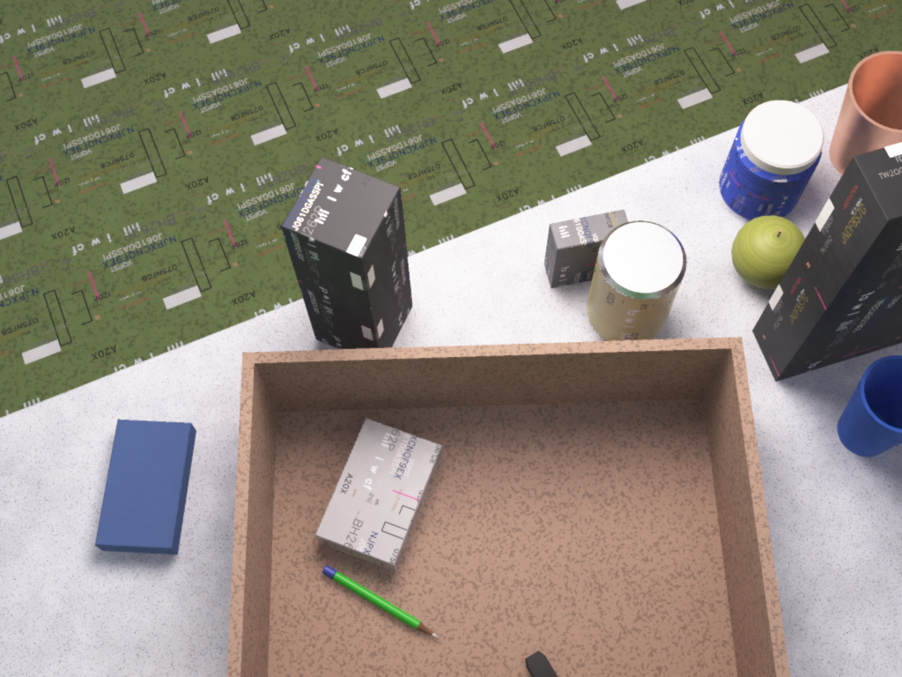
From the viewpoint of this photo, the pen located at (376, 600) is 37 inches away.
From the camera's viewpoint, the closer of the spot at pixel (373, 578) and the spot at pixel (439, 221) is the spot at pixel (373, 578).
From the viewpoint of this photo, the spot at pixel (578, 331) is 41 inches away.
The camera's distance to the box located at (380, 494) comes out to 37 inches.
